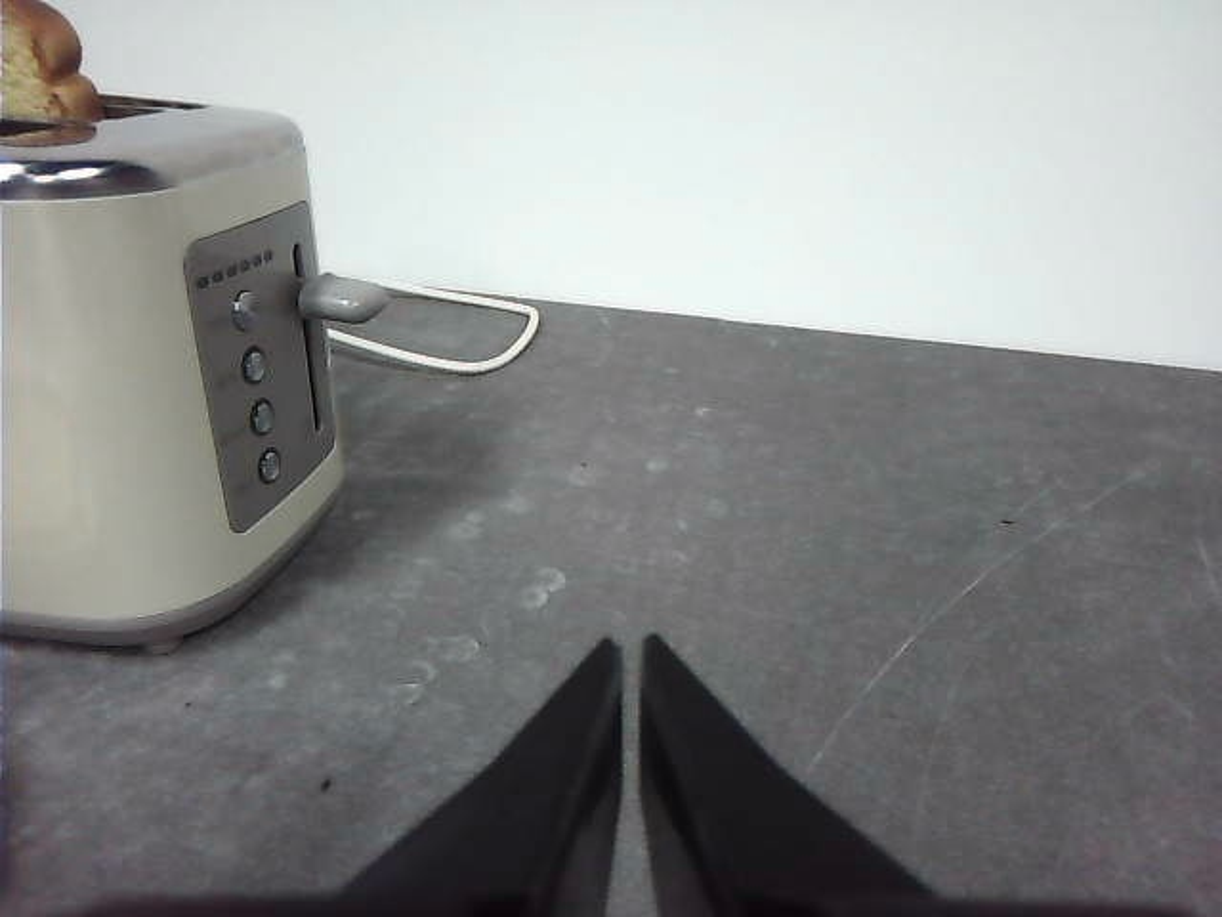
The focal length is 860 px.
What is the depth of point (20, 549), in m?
0.297
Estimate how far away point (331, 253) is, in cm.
78.3
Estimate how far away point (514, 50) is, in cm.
67.2
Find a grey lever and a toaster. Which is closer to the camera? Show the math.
Grey lever: pixel (340, 300), depth ~ 33.8 cm
Toaster: pixel (134, 384), depth ~ 27.8 cm
Comparison: 27.8 < 33.8
Answer: toaster
